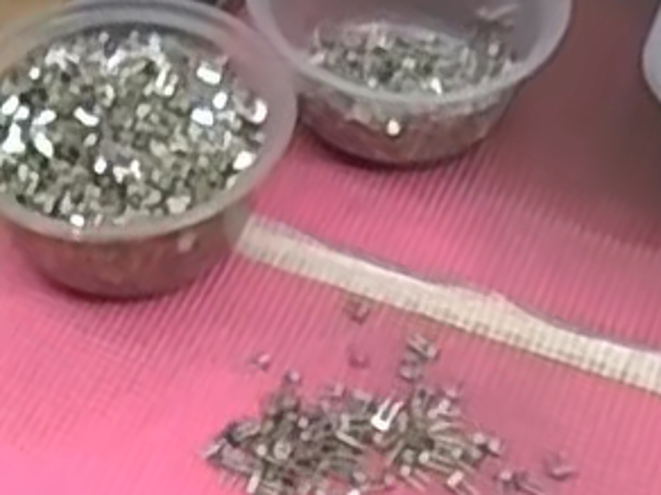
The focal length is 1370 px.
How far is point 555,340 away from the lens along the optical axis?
0.475 metres

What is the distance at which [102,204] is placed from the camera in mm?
444

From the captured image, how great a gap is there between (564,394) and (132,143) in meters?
0.166

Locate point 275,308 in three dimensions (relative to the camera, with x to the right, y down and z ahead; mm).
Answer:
(-19, 21, 481)

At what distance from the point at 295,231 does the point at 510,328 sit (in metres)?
0.085

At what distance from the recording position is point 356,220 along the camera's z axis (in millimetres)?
511

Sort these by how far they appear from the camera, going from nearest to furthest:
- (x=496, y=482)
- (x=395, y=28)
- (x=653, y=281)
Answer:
(x=496, y=482)
(x=653, y=281)
(x=395, y=28)

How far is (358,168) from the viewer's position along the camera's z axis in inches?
20.66

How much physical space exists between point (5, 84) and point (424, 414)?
183 millimetres

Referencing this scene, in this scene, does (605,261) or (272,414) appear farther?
(605,261)

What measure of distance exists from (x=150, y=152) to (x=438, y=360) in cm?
12.0

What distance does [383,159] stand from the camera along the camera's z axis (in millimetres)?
512

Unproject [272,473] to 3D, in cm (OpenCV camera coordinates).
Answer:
(-1.8, 7.2, 43.6)

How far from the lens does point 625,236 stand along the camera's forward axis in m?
0.511

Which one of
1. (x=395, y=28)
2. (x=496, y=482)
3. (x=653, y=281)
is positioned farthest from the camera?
(x=395, y=28)

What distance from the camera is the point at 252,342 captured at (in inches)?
18.58

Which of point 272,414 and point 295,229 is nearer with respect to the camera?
point 272,414

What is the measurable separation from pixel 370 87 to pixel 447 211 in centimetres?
5.4

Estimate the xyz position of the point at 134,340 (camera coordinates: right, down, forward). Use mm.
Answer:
(-68, 32, 471)

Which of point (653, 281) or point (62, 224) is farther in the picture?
point (653, 281)

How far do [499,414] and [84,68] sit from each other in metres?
0.184

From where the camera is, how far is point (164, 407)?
1.489ft

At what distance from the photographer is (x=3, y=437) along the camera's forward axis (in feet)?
1.449
